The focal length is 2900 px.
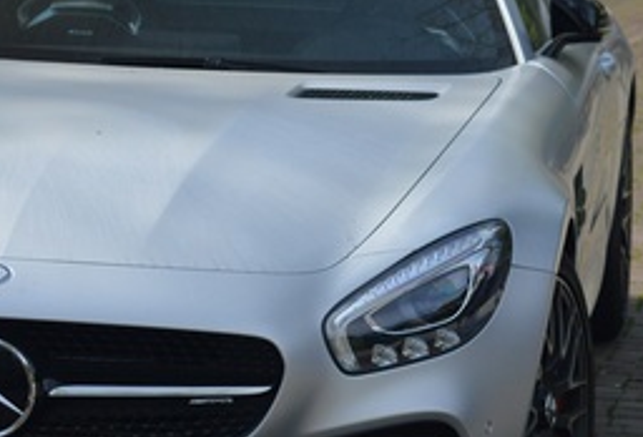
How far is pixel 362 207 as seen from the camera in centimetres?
595

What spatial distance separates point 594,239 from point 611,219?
0.81 metres

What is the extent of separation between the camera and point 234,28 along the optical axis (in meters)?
7.02

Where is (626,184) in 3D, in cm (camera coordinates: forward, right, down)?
(886, 93, -10)

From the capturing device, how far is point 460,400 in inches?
225

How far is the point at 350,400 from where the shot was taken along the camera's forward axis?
18.5 ft

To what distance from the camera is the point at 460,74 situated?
6949 millimetres

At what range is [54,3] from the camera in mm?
7139

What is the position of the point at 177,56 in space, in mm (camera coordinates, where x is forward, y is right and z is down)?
(6932, -345, -387)

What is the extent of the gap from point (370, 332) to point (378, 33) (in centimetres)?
150

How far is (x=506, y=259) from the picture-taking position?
5.94 metres

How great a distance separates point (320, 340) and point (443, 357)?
0.86 ft

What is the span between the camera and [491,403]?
5.78 m

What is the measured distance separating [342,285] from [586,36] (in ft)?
6.43

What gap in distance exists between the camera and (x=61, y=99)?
6.53 metres

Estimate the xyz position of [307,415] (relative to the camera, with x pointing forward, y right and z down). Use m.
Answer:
(5.61, -0.03, 0.38)
